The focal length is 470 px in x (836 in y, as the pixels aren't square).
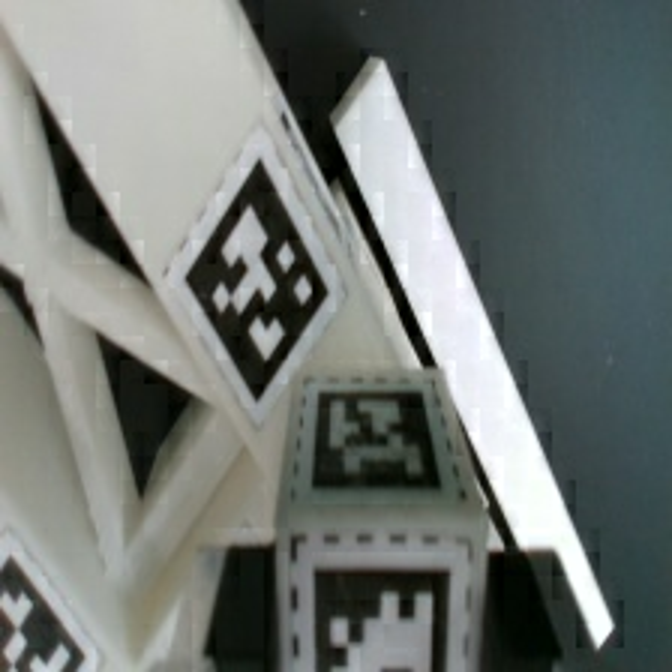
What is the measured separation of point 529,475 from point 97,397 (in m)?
0.151

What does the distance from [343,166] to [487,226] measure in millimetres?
61

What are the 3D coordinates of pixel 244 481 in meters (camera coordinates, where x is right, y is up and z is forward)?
(-0.021, -0.018, 0.103)

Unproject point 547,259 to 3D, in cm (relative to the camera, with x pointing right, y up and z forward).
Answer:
(8.6, 1.7, 19.9)

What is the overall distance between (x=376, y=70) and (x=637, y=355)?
0.472ft

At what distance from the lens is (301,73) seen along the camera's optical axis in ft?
0.584

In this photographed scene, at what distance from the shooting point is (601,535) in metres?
0.227

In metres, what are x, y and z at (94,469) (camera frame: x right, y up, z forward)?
(-0.054, -0.017, 0.104)

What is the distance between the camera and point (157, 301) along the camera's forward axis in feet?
0.333

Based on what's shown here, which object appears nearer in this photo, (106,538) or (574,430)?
(106,538)

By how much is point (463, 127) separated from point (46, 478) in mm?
153

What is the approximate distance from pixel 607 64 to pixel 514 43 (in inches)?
1.51

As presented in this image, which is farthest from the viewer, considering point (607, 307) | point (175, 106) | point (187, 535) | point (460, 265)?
point (607, 307)

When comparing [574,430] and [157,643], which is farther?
[574,430]

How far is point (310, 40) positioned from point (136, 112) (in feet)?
0.334

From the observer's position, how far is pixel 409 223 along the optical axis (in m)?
0.162

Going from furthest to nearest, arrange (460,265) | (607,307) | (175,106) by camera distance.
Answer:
1. (607,307)
2. (460,265)
3. (175,106)

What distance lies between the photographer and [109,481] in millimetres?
106

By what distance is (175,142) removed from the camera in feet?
0.284

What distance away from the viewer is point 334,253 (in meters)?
0.093

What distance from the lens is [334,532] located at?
67 mm

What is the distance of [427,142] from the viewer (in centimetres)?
18.6

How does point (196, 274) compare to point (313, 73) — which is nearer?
point (196, 274)
